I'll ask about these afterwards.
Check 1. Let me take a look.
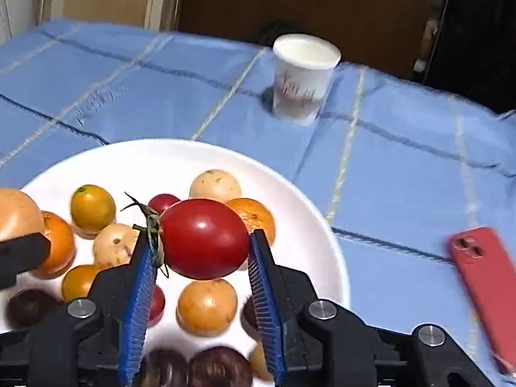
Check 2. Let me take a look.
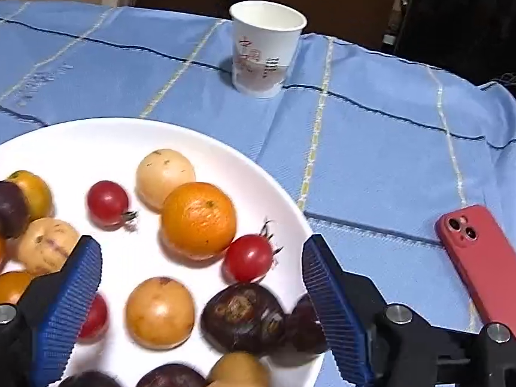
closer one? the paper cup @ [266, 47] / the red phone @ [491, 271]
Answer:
the red phone
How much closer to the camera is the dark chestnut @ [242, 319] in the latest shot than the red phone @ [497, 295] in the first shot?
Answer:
5.2 centimeters
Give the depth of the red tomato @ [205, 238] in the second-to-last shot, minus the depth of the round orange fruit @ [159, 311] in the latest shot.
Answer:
-5.9 centimeters
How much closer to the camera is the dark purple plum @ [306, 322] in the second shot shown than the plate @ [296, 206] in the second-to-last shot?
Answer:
12.0 centimeters
